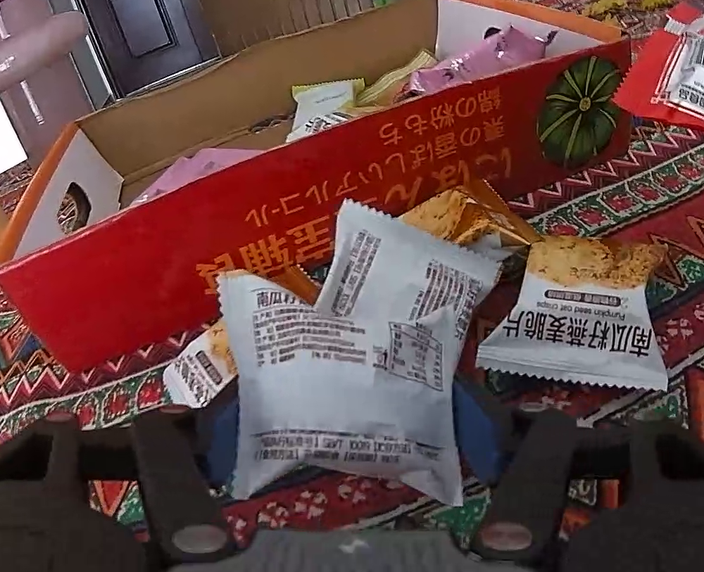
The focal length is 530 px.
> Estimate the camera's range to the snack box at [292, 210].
Roughly 0.214 m.
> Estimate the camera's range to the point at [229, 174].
Roughly 0.195 m.
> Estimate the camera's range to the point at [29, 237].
Roughly 0.227 m.
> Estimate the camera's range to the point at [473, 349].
Roughly 0.184 m.
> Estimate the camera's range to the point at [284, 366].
Roughly 0.133 m.
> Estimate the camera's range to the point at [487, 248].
Roughly 0.194 m.
